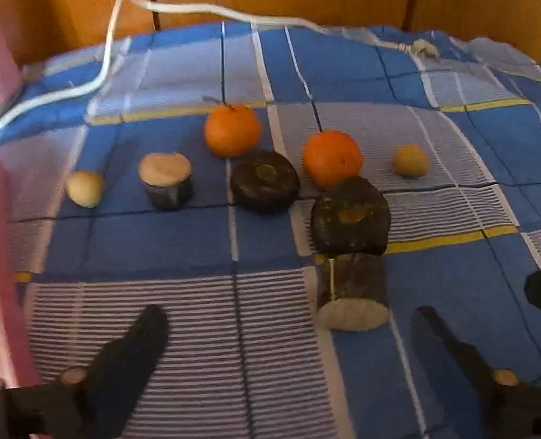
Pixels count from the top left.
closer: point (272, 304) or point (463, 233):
Point (272, 304)
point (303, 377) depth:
5 inches
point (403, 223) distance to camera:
8 inches
